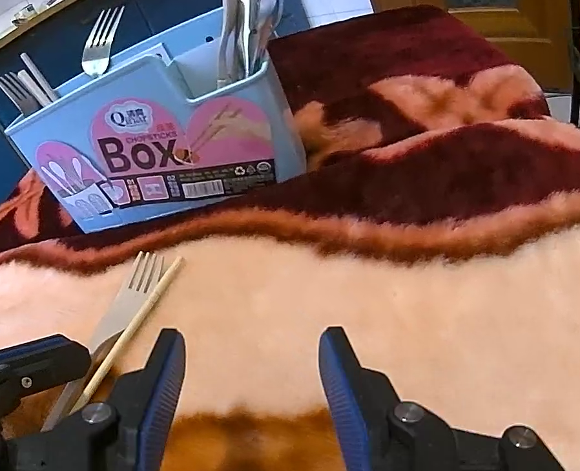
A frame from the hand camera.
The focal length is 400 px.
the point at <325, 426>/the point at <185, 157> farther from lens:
the point at <185, 157>
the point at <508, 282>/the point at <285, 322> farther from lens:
the point at <285, 322>
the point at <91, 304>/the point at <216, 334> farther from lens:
the point at <91, 304>
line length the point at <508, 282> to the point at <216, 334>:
130 millimeters
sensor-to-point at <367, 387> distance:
91 millimeters
